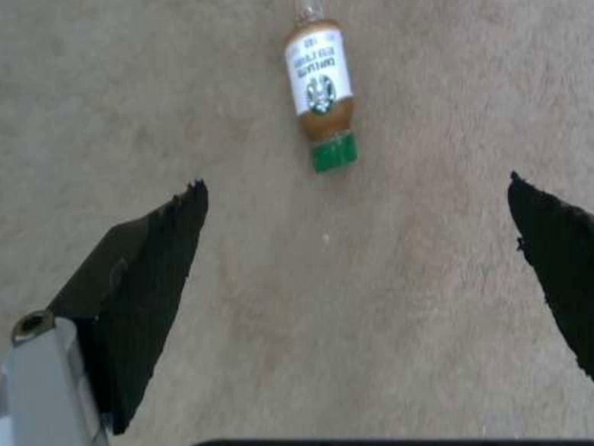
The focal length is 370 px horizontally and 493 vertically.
Work out how far the printed label is from the camera's viewpoint. Answer in centimeters. Just the number. Answer: 30.3
Determine the physical width of the printed label. Answer in centimeters. Just the number. Answer: 4.8
